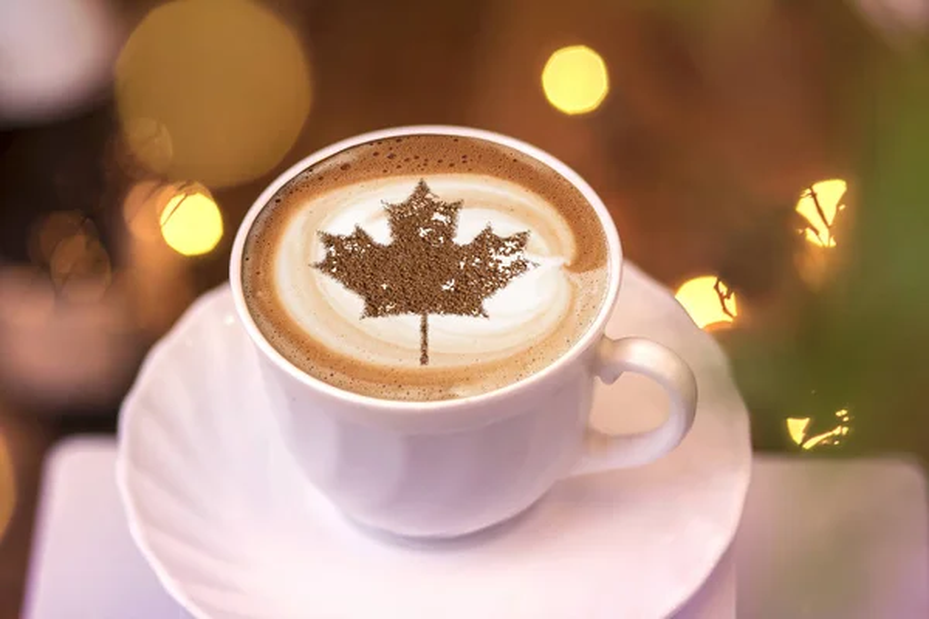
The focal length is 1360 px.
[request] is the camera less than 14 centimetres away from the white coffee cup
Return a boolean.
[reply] false
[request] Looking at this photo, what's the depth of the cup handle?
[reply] 33.9 centimetres
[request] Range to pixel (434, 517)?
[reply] 33.2 centimetres
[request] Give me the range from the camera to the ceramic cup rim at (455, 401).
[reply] 30.3 centimetres
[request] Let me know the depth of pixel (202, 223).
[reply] 48.4 centimetres
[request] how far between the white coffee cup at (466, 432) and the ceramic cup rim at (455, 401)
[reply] 1.0 centimetres
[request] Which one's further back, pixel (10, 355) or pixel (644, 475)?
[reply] pixel (10, 355)
